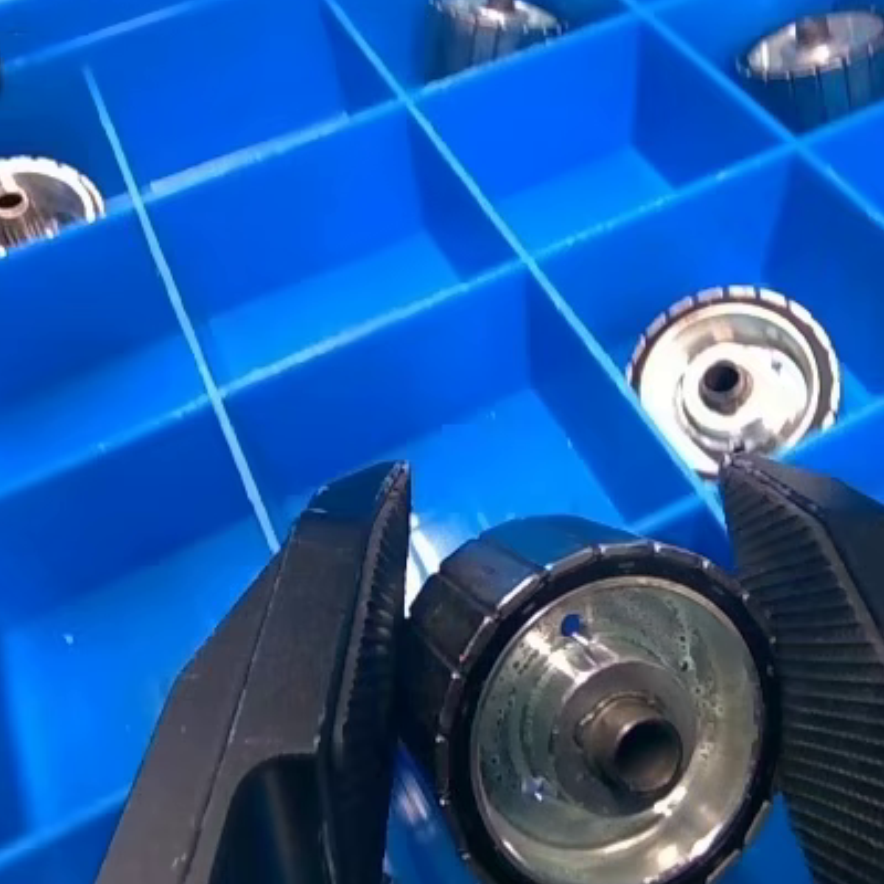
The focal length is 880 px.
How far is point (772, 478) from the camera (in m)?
0.09
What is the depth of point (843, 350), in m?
0.18
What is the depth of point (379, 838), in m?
0.07
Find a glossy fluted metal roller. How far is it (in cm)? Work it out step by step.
Location: (593, 692)
Opposite edges: (403, 718), (776, 718)
Apparent size = 776 − 403 = 373 px
True size ≈ 3.4 cm
Distance = focal length × true size / apparent size = 880 × 3.4 / 373 = 8.0 cm
